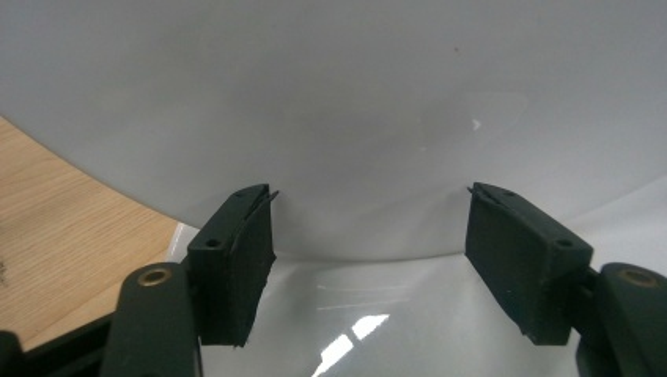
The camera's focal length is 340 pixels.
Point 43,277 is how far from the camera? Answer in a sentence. I'd estimate 14.2 cm.
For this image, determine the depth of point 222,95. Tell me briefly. Looks like 7.9 cm.
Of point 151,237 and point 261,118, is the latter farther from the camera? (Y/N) N
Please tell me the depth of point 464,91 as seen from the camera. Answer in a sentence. Its depth is about 8.5 cm.
